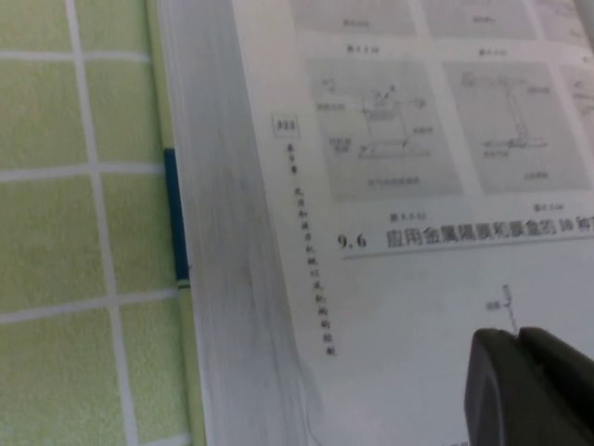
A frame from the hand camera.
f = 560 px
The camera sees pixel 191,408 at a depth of 17.4 centimeters.
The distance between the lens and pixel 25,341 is 16.6 centimeters.
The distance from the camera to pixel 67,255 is 18.1 centimeters.
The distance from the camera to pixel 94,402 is 16.6 centimeters.
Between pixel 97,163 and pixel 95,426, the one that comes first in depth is pixel 95,426.
